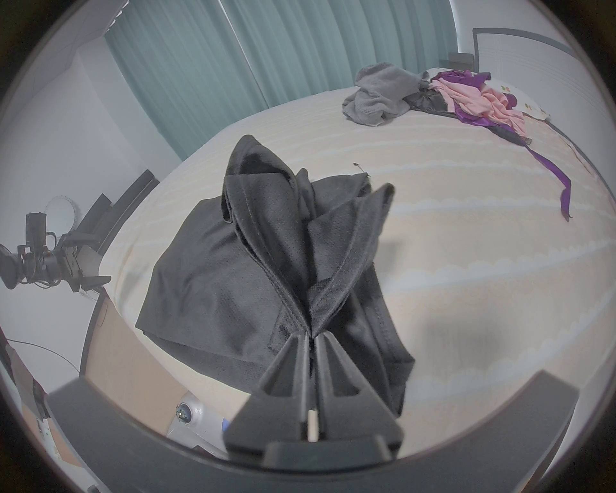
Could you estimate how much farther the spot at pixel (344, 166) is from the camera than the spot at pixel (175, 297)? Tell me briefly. The spot at pixel (344, 166) is 7.7 cm farther back.
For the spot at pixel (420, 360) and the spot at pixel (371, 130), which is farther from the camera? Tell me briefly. The farther one is the spot at pixel (371, 130).
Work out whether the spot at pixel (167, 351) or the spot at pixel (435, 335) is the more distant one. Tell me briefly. The spot at pixel (167, 351) is farther.
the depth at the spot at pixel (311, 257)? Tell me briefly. It's about 11.6 cm away.
